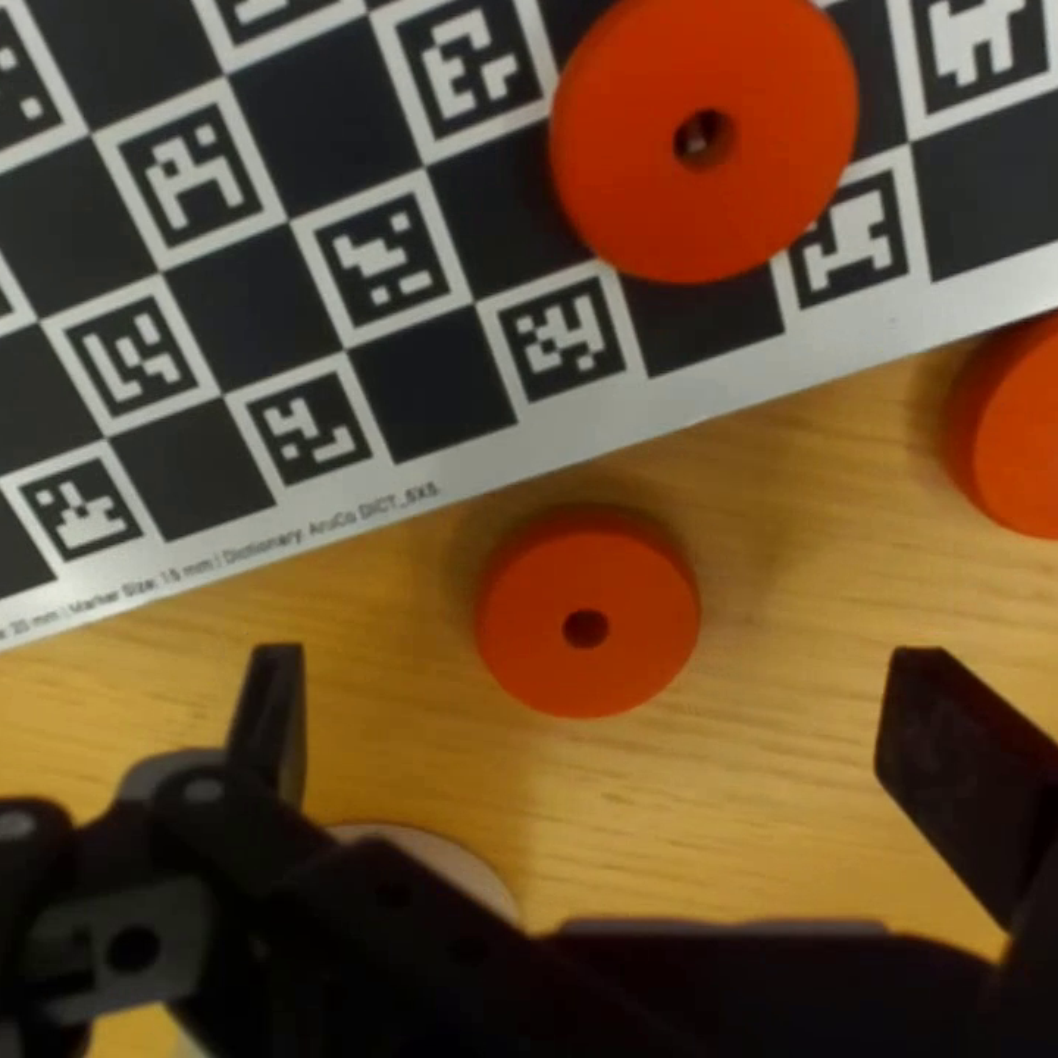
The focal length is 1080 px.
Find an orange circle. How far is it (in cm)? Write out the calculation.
Location: (585, 678)
Opposite edges: (473, 610), (701, 610)
Size in pixels = 701 - 473 = 228 px
Actual size ~ 3.6 cm
Distance from the camera = focal length * actual size / size in pixels = 1080 * 3.6 / 228 = 17.1 cm
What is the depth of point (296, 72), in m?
0.14
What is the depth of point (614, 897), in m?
0.21
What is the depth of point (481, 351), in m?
0.16
